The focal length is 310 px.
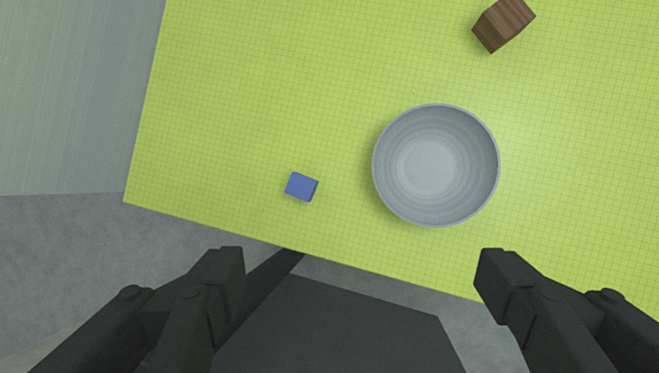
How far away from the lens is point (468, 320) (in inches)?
49.80

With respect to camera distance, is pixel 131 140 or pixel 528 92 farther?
pixel 131 140

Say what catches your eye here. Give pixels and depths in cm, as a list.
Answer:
- bowl (436, 165): 39.1 cm
- block (301, 186): 39.5 cm
- cube (502, 23): 34.5 cm

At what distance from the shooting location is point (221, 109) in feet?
1.42

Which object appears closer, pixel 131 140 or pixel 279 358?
pixel 131 140

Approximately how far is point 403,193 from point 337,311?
0.82m

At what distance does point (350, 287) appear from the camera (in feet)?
4.36

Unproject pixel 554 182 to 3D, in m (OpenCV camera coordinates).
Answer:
(0.278, -0.005, 0.377)

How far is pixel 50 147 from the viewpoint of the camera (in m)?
0.43

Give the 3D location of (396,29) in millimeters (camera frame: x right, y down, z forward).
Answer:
(88, -206, 400)

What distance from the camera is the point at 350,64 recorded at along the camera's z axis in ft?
1.34

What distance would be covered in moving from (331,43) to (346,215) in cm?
23.4

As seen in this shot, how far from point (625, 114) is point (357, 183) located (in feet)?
1.08

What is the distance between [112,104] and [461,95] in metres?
0.54

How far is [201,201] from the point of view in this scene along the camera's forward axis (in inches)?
17.27

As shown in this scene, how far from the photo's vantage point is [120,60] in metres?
0.50

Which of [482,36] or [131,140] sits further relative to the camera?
[131,140]

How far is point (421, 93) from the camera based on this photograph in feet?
1.30
